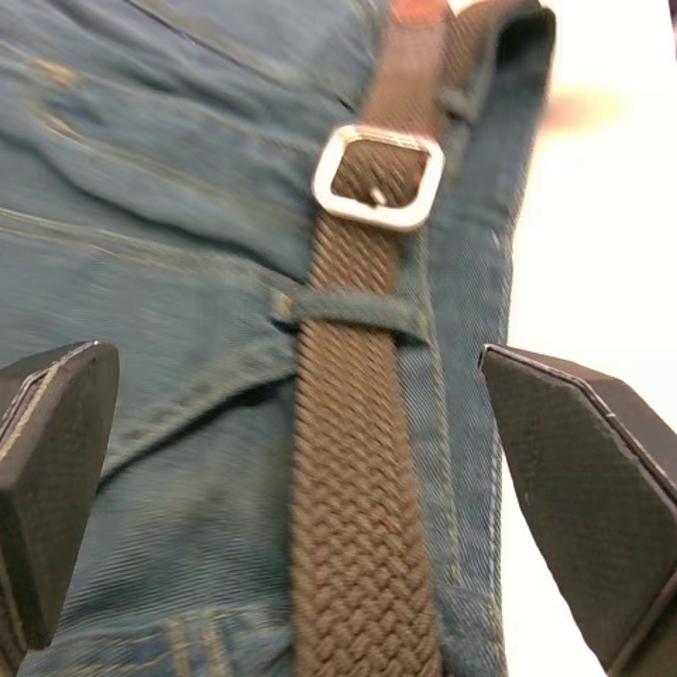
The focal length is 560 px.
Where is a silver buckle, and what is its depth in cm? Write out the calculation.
Location: (404, 219)
Edges: (320, 159), (436, 190)
Span in pixels = sqrt((436 - 320)^2 + (190 - 159)^2) = 120 px
Physical span: about 4.5 cm
Distance = focal length * physical span / span in pixels = 560 * 4.5 / 120 = 21.0 cm
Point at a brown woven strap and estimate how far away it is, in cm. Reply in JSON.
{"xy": [363, 586], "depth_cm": 12.5}
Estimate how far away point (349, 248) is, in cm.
19.4
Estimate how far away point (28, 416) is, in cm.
6.7
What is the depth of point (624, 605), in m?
0.065
